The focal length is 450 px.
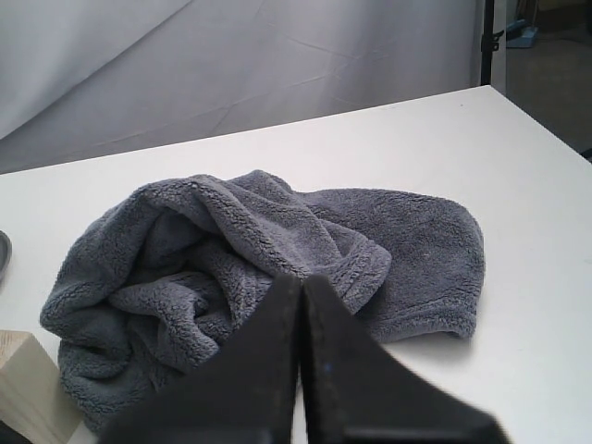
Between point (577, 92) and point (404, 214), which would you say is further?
point (577, 92)

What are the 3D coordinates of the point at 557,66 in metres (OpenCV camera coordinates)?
(1.252, -0.656, 2.196)

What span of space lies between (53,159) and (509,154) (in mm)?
923

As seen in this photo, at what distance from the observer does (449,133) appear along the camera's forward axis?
0.538 m

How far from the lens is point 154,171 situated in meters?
0.571

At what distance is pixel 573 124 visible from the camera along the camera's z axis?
5.742ft

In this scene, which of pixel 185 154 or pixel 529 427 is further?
pixel 185 154

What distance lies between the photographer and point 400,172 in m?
0.488

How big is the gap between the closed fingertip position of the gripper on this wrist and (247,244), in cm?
17.1

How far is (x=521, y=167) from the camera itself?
45.5 cm

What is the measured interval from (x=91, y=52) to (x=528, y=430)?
0.961 m

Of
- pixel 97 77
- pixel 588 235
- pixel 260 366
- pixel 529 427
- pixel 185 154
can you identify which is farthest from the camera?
pixel 97 77

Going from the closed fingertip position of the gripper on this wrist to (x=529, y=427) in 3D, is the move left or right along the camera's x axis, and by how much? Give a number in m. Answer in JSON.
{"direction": "right", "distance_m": 0.126}

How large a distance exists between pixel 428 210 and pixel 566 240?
109 millimetres

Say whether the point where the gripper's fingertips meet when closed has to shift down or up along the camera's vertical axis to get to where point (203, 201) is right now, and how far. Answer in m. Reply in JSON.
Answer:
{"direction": "up", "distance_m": 0.035}

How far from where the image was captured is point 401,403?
61 mm

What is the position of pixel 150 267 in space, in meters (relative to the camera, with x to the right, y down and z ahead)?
(-0.097, 0.043, 0.306)

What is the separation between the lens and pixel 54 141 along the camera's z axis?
997mm

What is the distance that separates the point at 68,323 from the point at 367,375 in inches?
10.66

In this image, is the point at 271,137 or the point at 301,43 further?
the point at 301,43

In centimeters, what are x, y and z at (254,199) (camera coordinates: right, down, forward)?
(-3.0, -0.3, 34.3)

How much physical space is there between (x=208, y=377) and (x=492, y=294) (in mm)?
308

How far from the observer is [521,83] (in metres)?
2.096

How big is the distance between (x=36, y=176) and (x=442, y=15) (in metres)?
0.860

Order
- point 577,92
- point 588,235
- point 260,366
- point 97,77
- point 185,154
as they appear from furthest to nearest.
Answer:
point 577,92 > point 97,77 > point 185,154 > point 588,235 > point 260,366

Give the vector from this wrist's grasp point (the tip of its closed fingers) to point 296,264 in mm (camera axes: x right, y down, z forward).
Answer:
(-1, 5, 174)

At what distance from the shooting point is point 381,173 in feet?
1.616
